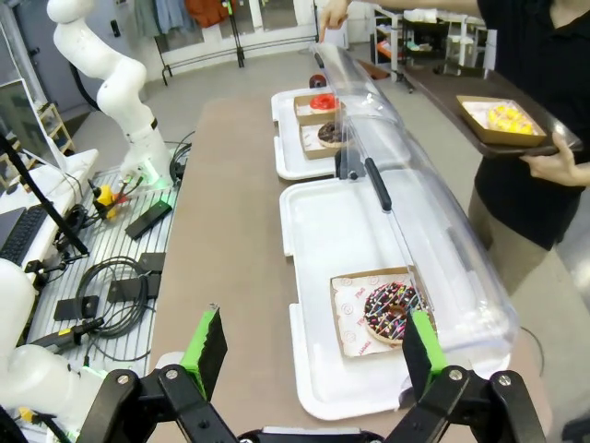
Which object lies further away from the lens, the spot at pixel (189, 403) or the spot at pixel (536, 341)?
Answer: The spot at pixel (536, 341)
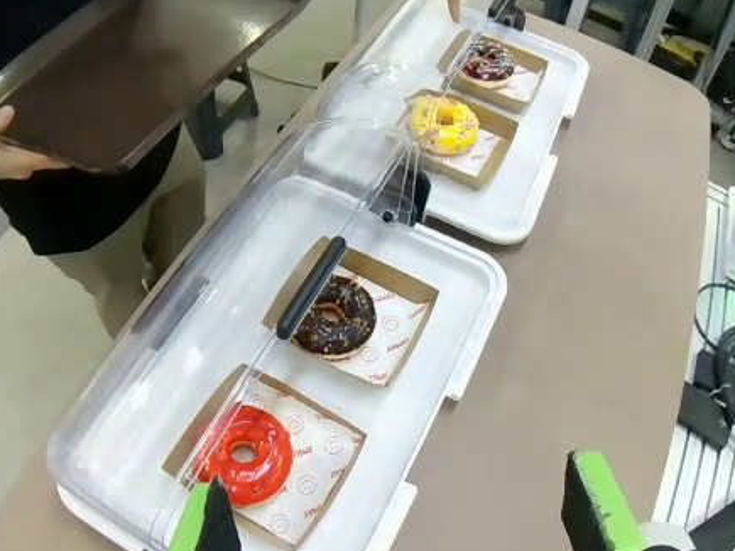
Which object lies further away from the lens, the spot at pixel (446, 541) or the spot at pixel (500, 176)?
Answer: The spot at pixel (500, 176)
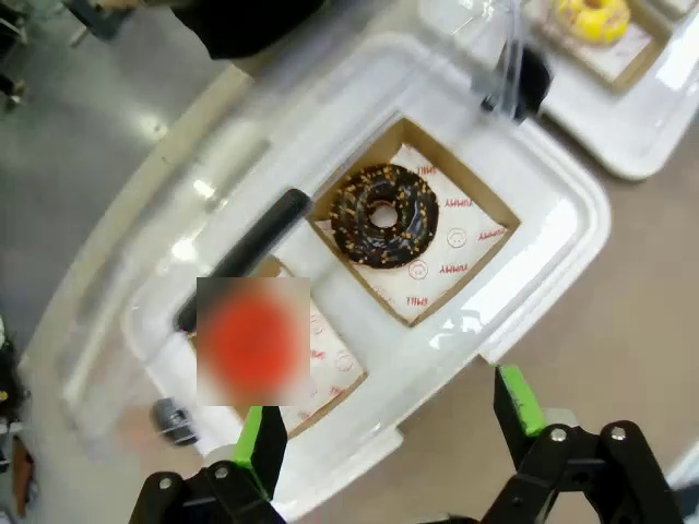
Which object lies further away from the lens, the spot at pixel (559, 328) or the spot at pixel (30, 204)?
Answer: The spot at pixel (30, 204)
